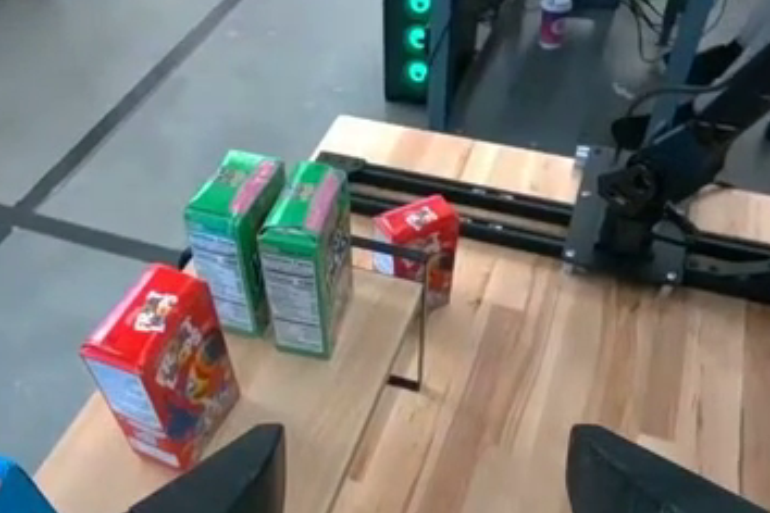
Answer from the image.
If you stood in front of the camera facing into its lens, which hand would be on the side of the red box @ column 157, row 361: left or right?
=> right
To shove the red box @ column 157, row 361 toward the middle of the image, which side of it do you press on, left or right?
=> left
